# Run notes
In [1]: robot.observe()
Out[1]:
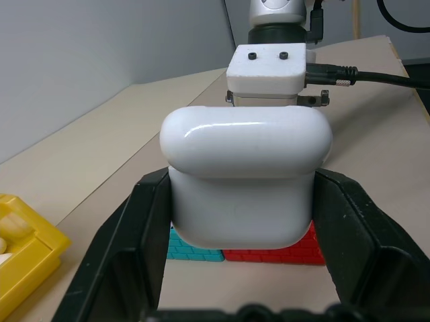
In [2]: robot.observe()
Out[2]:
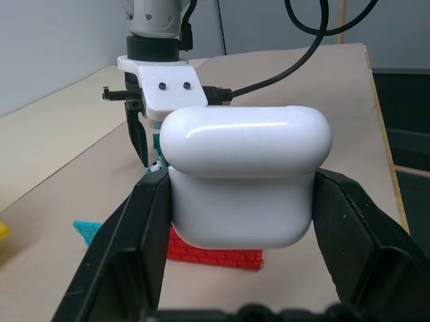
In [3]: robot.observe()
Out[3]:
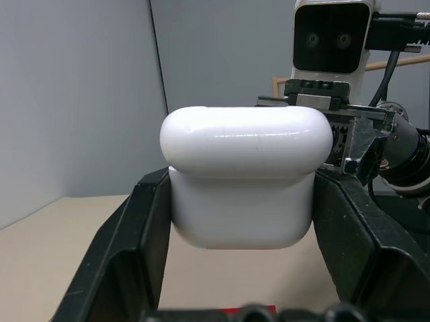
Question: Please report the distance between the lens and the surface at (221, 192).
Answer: About 86 millimeters from the camera.

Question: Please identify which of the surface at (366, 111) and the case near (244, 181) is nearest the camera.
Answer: The case near (244, 181) is nearer the lens.

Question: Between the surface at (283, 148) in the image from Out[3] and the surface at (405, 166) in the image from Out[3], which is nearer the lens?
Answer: The surface at (283, 148) in the image from Out[3] is in front.

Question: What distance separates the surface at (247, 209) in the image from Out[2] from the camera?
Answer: I'd say 88 millimeters.

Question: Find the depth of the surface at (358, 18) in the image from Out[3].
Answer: Roughly 134 millimeters.

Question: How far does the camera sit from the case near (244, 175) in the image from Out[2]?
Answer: Roughly 78 millimeters.

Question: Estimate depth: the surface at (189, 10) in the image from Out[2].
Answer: The surface at (189, 10) in the image from Out[2] sits about 240 millimeters away.

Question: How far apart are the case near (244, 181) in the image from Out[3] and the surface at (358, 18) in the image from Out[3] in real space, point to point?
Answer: Approximately 114 millimeters.

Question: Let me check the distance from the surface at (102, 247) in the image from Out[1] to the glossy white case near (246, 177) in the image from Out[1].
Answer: It's about 46 millimeters.

